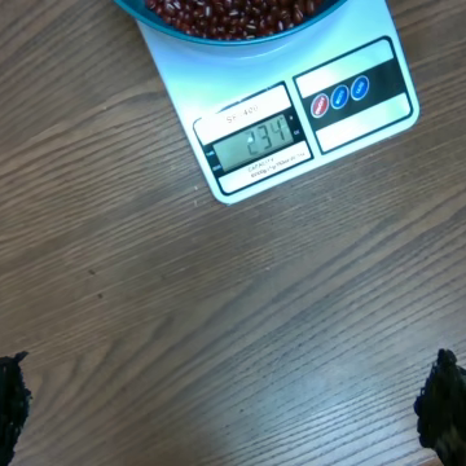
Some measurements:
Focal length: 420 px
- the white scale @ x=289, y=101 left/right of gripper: right
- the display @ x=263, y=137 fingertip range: 0.218 meters
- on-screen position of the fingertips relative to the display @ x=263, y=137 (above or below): below
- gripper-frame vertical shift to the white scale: up 0.028 meters
